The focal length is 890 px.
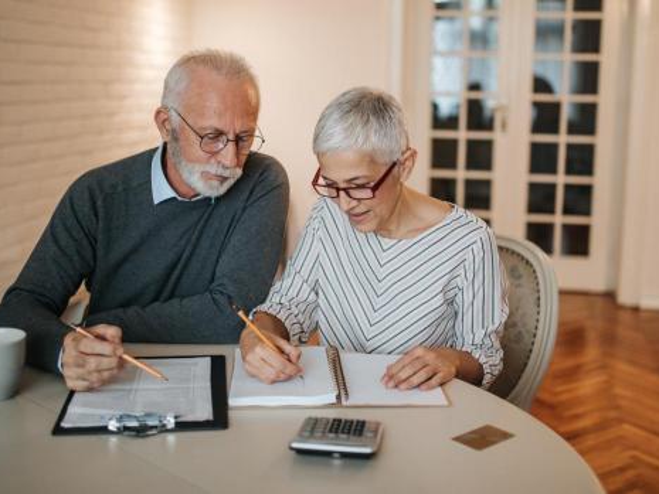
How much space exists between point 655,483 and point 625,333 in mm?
1989

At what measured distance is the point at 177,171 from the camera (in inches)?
89.6

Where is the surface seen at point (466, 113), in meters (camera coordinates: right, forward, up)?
(0.92, 5.89, 0.89)

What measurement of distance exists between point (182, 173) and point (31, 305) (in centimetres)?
50

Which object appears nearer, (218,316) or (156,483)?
(156,483)

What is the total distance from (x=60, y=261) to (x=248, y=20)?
3839 mm

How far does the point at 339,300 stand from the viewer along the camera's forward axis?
6.66 ft

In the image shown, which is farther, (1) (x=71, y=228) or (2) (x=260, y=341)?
(1) (x=71, y=228)

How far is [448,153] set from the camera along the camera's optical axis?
5956mm

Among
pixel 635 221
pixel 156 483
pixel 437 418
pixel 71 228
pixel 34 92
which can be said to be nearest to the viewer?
pixel 156 483

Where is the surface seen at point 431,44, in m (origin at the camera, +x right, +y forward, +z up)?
(0.68, 5.85, 1.34)

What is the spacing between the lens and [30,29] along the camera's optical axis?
3546 millimetres

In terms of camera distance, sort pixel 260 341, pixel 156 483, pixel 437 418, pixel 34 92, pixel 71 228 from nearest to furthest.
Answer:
pixel 156 483
pixel 437 418
pixel 260 341
pixel 71 228
pixel 34 92

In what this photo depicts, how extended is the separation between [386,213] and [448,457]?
0.72m

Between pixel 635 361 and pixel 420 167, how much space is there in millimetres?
2089

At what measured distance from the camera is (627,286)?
554 centimetres

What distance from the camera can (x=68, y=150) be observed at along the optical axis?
3.90 meters

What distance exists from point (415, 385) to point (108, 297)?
3.17 feet

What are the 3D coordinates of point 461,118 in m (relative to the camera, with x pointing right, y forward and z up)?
(0.88, 5.90, 0.86)

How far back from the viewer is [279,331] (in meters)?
1.95

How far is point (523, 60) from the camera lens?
5734mm

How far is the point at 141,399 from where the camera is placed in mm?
1553

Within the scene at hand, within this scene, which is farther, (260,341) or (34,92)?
(34,92)
